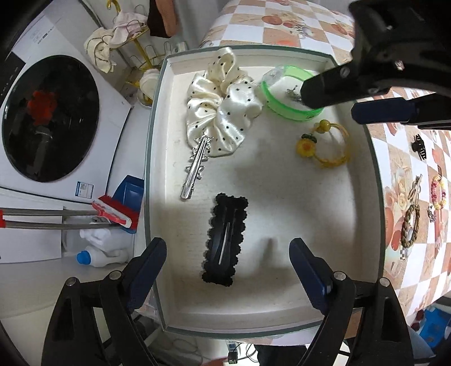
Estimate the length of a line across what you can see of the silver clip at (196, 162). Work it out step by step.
Physical size ~ 6.0 cm
Edges: (186, 199), (204, 136)
Size in the image = sqrt((204 - 186)**2 + (199 - 136)**2) = 66 px
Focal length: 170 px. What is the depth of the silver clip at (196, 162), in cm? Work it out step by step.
Depth = focal length * physical size / size in the image = 170 * 6.0 / 66 = 15.5 cm
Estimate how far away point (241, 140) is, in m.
0.148
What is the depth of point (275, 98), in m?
0.149
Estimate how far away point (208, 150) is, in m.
0.155
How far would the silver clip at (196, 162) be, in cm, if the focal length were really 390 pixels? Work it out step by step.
Depth = focal length * physical size / size in the image = 390 * 6.0 / 66 = 35.5 cm
